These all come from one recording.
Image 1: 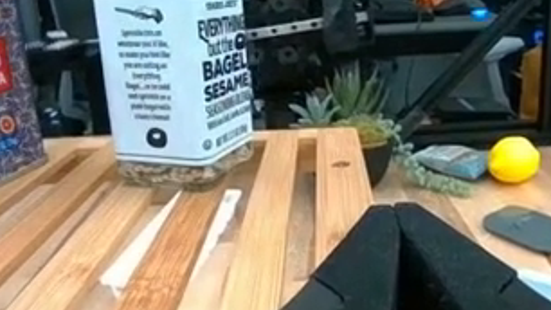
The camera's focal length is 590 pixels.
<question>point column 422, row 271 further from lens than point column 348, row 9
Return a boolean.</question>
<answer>false</answer>
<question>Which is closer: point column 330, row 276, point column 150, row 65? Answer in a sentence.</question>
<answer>Of point column 330, row 276 and point column 150, row 65, the one in front from the camera's view is point column 330, row 276.</answer>
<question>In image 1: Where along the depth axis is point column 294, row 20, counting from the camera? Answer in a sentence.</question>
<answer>The distance from the camera to point column 294, row 20 is 590 mm.</answer>
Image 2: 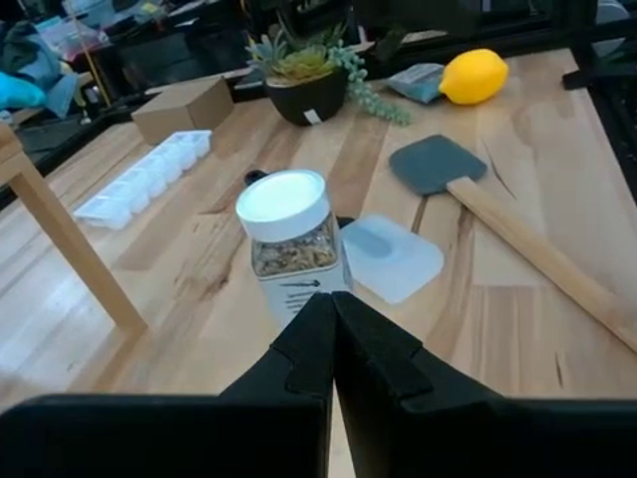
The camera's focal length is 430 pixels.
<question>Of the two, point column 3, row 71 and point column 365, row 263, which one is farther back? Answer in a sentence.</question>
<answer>Between point column 3, row 71 and point column 365, row 263, the greater distance from the camera belongs to point column 3, row 71.</answer>
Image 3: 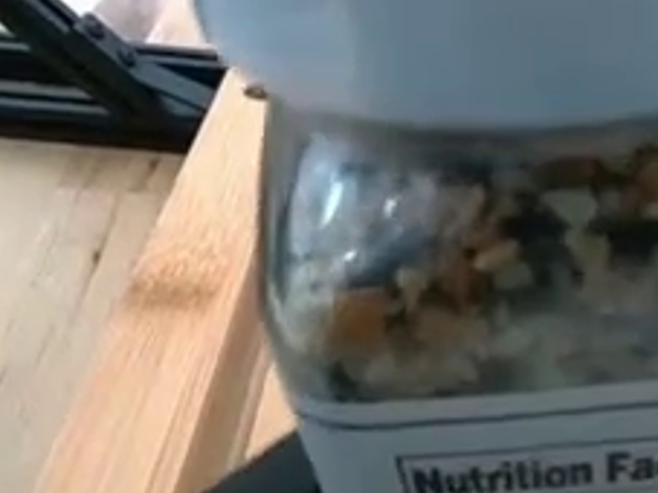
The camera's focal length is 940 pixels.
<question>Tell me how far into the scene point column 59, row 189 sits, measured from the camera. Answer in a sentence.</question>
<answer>Point column 59, row 189 lies at roughly 487 mm from the camera.</answer>
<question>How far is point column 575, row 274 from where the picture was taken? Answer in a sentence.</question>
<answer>Point column 575, row 274 appears at a camera distance of 56 mm.</answer>
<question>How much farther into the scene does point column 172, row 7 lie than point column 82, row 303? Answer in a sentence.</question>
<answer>Behind point column 82, row 303, at a greater camera distance, sits point column 172, row 7, by 206 mm.</answer>
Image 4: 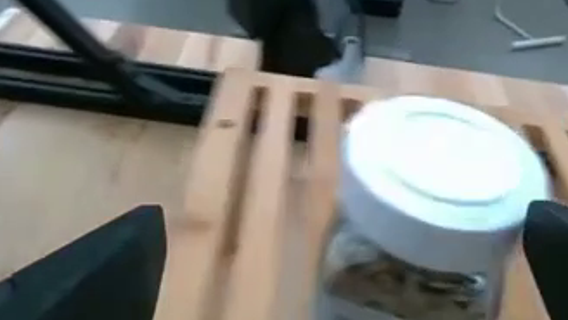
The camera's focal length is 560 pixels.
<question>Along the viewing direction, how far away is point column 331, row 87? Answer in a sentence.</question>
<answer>The camera sees point column 331, row 87 at a depth of 336 mm.</answer>
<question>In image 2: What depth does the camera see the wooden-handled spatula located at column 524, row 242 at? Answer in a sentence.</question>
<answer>Seen from the camera, the wooden-handled spatula located at column 524, row 242 lies at a depth of 281 mm.</answer>
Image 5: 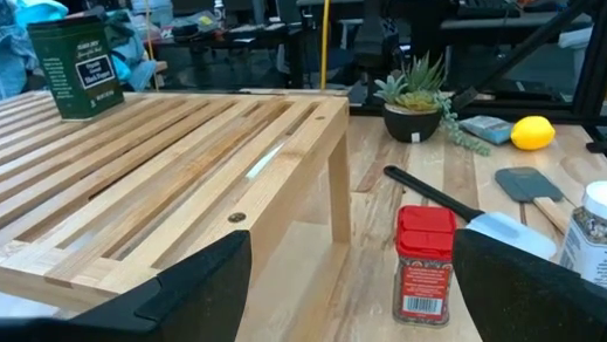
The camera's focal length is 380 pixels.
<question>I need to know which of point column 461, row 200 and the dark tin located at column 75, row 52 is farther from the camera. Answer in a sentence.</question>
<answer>Between point column 461, row 200 and the dark tin located at column 75, row 52, the more distant from the lens is point column 461, row 200.</answer>
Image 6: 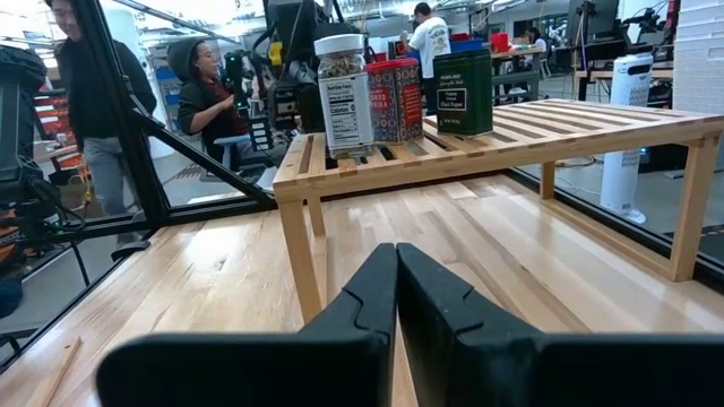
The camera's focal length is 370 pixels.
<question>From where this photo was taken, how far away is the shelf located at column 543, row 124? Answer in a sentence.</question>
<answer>The distance between the lens and the shelf located at column 543, row 124 is 393 mm.</answer>
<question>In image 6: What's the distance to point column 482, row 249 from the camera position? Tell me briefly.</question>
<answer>Point column 482, row 249 is at a depth of 487 mm.</answer>
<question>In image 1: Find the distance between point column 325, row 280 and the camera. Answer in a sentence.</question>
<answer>The estimated depth of point column 325, row 280 from the camera is 74 mm.</answer>
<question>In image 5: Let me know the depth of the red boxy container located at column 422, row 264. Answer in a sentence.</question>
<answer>Relative to the camera, the red boxy container located at column 422, row 264 sits at a depth of 286 mm.</answer>
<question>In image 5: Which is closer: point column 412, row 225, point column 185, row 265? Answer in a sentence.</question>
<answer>In the comparison between point column 412, row 225 and point column 185, row 265, the closer to the camera is point column 185, row 265.</answer>
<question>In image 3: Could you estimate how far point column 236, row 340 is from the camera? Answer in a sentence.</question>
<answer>The camera sees point column 236, row 340 at a depth of 169 mm.</answer>
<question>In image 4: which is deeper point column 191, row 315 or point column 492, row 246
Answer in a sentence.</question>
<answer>Of point column 191, row 315 and point column 492, row 246, the one sitting further away is point column 191, row 315.</answer>
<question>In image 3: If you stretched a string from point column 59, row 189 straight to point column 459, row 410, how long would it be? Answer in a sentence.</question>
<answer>Point column 459, row 410 lies at a distance from point column 59, row 189 of about 448 mm.</answer>
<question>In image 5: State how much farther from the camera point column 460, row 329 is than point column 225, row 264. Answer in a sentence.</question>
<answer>The extra depth of point column 460, row 329 over point column 225, row 264 is 227 mm.</answer>
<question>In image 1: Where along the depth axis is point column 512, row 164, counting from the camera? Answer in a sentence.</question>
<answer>Point column 512, row 164 lies at roughly 559 mm from the camera.</answer>
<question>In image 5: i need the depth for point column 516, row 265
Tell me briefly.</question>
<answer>Point column 516, row 265 is at a depth of 77 mm.</answer>
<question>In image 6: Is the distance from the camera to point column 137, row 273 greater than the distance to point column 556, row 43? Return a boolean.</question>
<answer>false</answer>
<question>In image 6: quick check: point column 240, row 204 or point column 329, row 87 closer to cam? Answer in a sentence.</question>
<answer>Between point column 329, row 87 and point column 240, row 204, the nearer to the camera turns out to be point column 329, row 87.</answer>
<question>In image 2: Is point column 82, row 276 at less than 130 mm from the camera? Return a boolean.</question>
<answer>false</answer>
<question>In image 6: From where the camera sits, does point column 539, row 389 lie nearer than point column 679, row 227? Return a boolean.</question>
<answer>true</answer>
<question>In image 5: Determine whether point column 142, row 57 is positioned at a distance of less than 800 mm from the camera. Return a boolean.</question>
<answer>false</answer>
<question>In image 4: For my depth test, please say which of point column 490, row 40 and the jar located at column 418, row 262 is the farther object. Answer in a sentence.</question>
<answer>Of point column 490, row 40 and the jar located at column 418, row 262, the more remote from the camera is point column 490, row 40.</answer>
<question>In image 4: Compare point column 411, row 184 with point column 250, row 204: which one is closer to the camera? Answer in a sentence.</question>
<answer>Comparing how far point column 411, row 184 and point column 250, row 204 are from the camera, the nearer is point column 411, row 184.</answer>
